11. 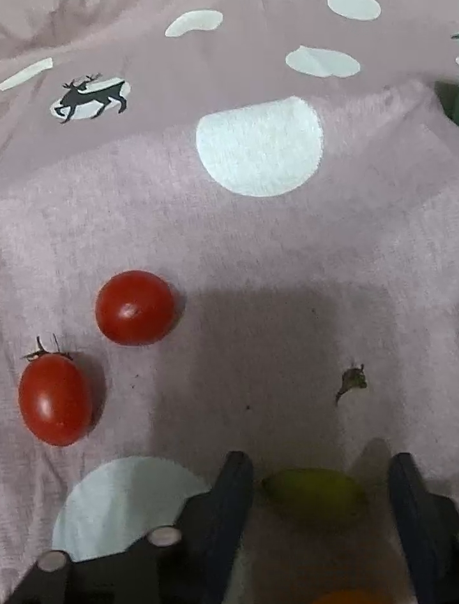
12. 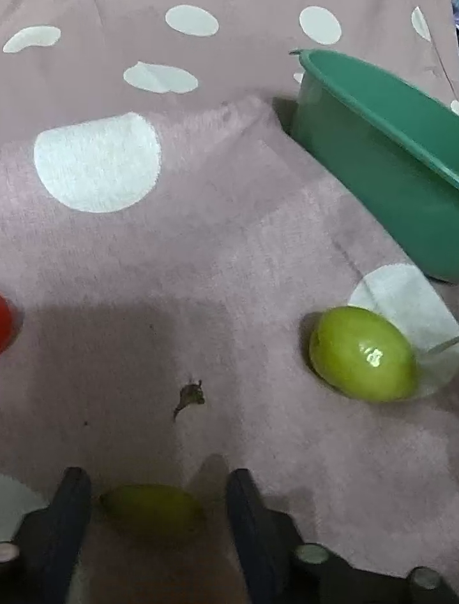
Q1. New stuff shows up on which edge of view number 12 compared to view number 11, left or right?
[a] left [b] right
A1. b

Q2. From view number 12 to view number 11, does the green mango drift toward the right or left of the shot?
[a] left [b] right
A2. b

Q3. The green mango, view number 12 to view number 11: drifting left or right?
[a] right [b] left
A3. a

